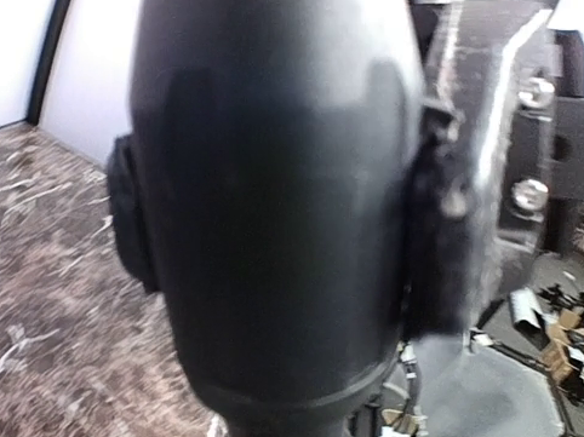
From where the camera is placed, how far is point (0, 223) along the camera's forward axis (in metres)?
0.462

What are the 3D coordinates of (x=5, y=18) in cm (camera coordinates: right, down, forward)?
(-49.3, -35.0, 54.3)

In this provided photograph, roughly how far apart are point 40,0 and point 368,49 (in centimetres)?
83.5

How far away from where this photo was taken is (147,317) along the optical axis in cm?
46.7

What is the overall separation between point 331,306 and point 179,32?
34mm

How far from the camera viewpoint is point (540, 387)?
725mm

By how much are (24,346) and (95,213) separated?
27.4 cm

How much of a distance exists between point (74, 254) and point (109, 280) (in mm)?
62

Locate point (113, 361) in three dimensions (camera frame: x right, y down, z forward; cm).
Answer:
(-18.7, 15.1, 39.3)

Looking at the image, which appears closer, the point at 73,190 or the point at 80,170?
the point at 73,190

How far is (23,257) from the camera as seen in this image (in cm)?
44.0

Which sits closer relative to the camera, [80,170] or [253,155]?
[253,155]

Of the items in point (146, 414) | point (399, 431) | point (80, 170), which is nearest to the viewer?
point (146, 414)

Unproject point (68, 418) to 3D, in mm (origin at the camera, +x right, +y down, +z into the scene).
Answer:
(-204, 183, 312)

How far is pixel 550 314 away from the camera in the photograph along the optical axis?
323.1cm

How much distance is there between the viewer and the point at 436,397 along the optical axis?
1.876 ft

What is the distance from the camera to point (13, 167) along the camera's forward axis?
57.1 centimetres

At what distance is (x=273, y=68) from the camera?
0.124 ft

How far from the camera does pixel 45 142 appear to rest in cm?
67.6

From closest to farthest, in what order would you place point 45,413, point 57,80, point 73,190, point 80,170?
point 45,413 < point 73,190 < point 80,170 < point 57,80

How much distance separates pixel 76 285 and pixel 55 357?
0.375 feet

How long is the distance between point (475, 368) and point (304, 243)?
776 millimetres

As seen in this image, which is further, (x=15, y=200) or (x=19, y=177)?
(x=19, y=177)
